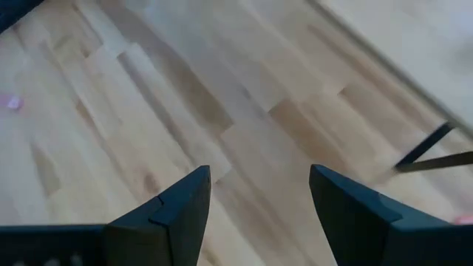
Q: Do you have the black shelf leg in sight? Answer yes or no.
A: Yes.
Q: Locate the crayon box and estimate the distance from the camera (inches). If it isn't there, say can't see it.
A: can't see it
